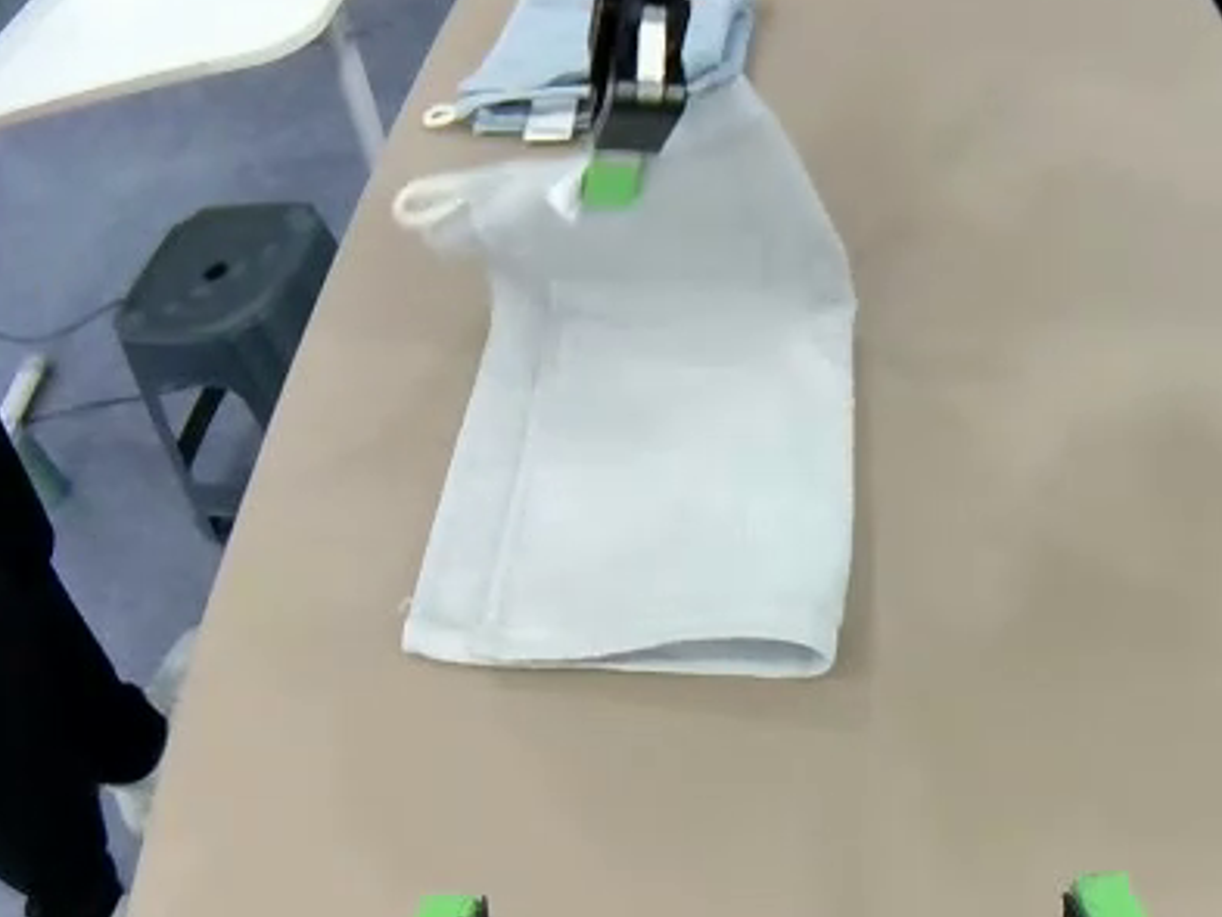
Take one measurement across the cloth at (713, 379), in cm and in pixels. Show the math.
True size ≈ 19.0 cm
Edges: (474, 385), (850, 377)
Apparent size = √((850 - 474)² + (385 - 377)²) = 376 px
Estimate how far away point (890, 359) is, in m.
0.556
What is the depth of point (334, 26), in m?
0.924
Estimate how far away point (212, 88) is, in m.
2.291
